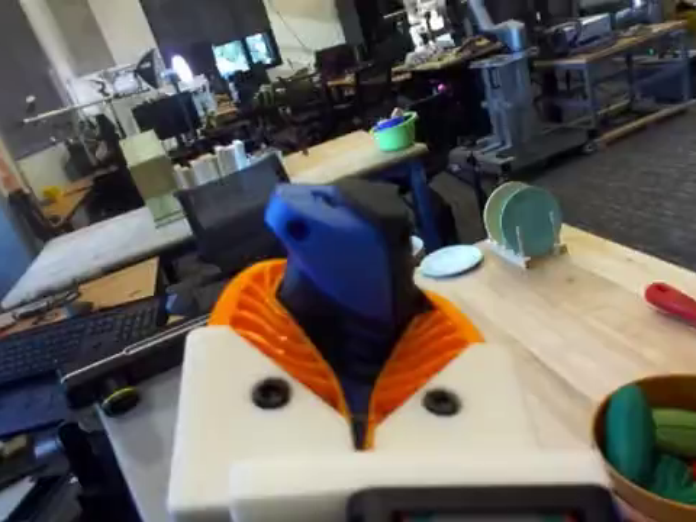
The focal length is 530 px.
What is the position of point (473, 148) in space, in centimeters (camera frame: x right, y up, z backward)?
(103.0, 92.6, -434.0)

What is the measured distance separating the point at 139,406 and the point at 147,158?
7.581ft

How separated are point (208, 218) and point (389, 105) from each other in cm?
345.7

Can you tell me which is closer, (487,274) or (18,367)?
(487,274)

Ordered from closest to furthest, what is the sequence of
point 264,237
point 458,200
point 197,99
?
point 264,237 → point 458,200 → point 197,99

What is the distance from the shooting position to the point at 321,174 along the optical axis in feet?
7.991

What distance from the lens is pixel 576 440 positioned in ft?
1.756

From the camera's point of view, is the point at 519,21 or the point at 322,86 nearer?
the point at 519,21

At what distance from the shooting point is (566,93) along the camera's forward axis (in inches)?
180.46

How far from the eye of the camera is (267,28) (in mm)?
5579

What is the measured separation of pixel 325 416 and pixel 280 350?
0.101ft

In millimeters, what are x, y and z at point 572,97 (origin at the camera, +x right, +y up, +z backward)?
(1914, 1398, -4497)

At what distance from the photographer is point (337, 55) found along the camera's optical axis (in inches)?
217.39

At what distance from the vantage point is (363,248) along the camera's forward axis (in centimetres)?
16.2

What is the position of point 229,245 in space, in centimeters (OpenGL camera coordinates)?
(-46.5, 6.0, -208.7)

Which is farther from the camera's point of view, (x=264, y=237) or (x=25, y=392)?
(x=264, y=237)

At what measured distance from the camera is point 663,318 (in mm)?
669

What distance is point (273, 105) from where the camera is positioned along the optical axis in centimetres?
526.6

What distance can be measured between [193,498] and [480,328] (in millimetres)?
692

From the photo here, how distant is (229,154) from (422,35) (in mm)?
3571

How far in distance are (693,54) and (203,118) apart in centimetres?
444.2

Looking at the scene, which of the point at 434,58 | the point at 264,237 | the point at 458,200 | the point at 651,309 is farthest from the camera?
the point at 434,58

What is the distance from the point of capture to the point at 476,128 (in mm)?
4633
